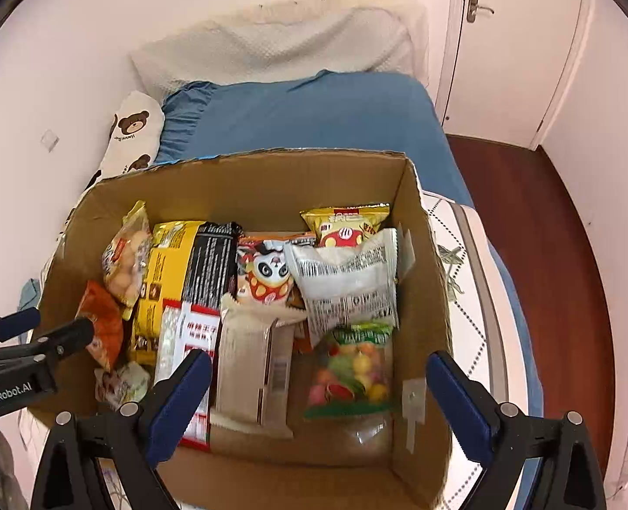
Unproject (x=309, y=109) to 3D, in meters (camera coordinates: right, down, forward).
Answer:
(-0.019, -0.575, 0.954)

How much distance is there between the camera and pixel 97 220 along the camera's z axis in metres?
0.230

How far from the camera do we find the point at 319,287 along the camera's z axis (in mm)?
184

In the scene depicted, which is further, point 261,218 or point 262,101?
point 262,101

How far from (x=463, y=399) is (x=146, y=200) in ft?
0.976

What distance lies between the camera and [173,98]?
1124 mm

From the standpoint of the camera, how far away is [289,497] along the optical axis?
11.2 cm

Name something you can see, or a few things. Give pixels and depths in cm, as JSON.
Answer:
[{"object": "bed", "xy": [311, 110], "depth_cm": 95.0}]

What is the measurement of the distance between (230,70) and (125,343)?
4.494ft

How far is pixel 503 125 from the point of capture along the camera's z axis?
129.3 centimetres

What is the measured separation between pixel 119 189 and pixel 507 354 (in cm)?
41.3

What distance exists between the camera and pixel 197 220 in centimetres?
26.6

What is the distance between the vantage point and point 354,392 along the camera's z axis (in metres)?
0.175

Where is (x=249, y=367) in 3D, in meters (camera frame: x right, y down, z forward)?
(-0.047, 0.081, 0.179)

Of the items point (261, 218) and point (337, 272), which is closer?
point (337, 272)

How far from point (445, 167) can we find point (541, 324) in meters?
0.881

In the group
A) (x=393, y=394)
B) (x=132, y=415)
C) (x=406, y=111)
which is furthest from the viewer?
(x=406, y=111)

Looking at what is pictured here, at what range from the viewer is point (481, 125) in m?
1.348
